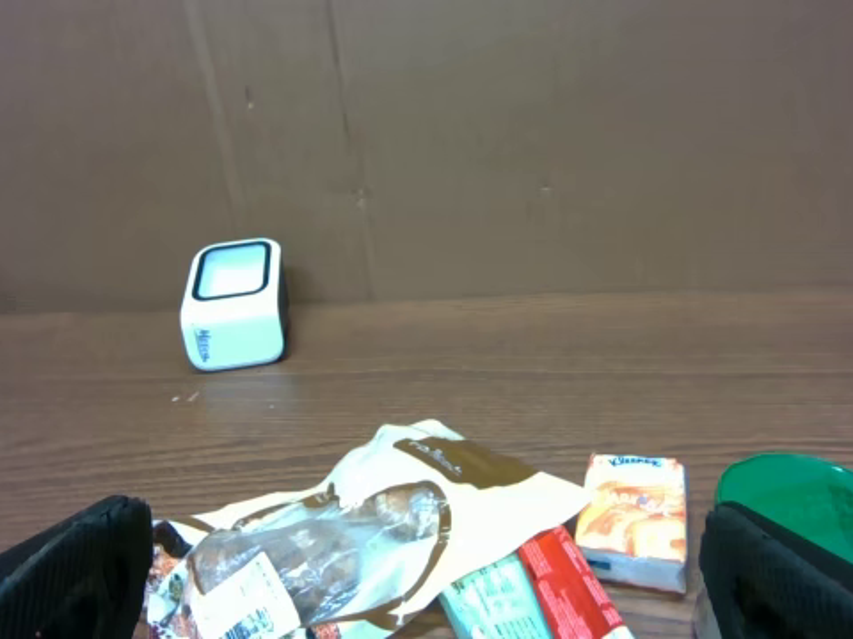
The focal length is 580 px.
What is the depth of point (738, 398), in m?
0.42
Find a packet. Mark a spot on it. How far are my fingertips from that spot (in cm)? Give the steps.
Where the fingertips would meet: at (427, 528), depth ~ 9.5 cm
Packet: at (633, 517), depth ~ 29.5 cm
Forward = object depth - fingertip depth = 29.5 - 9.5 = 20.0 cm
Right of the fingertips ~ 10.6 cm
Down from the fingertips ~ 6.8 cm
Total distance = sqrt(forward**2 + right**2 + down**2) = sqrt(20.0**2 + 10.6**2 + 6.8**2) = 23.6 cm
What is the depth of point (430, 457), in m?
0.34
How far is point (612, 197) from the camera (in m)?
0.57
